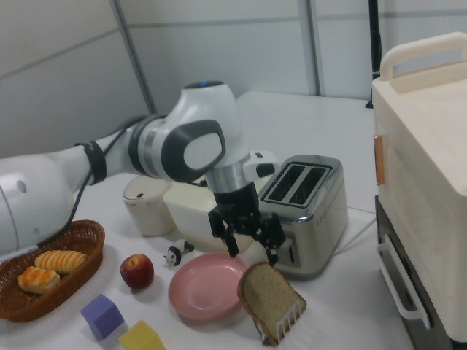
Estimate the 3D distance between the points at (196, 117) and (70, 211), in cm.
22.9
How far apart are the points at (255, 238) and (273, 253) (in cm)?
4.4
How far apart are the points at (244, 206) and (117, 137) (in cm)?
23.8
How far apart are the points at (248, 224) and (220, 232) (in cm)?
8.9
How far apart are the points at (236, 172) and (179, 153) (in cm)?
12.6
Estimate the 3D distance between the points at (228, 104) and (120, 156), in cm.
18.9
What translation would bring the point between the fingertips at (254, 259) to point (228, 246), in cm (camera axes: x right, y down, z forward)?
-4.9, -2.4, 0.6
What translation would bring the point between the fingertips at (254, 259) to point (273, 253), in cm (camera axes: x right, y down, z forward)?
3.2, -2.0, -4.8
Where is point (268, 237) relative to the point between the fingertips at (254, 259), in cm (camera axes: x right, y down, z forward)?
2.3, -4.7, -4.0
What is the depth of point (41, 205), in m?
0.495
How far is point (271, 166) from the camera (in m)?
0.742
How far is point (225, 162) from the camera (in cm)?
71.3
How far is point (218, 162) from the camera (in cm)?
71.1
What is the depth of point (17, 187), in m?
0.483
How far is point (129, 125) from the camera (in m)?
0.710
